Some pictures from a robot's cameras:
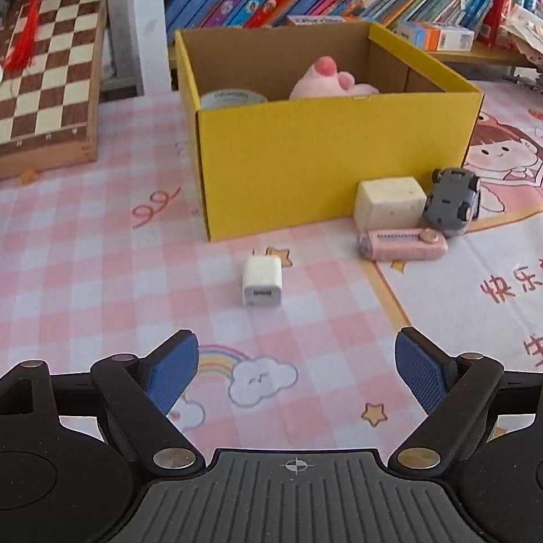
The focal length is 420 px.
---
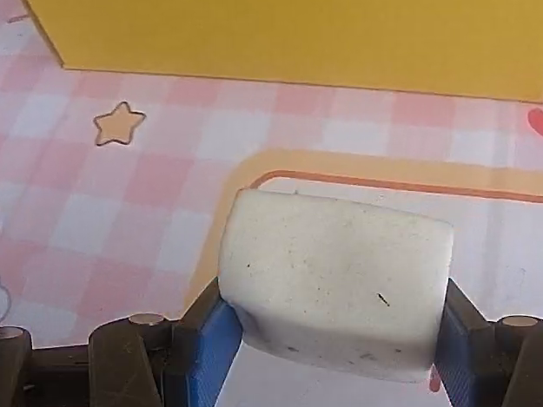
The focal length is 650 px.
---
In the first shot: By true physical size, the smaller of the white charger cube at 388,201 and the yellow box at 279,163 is the white charger cube.
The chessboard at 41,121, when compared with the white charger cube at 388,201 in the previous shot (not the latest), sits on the left.
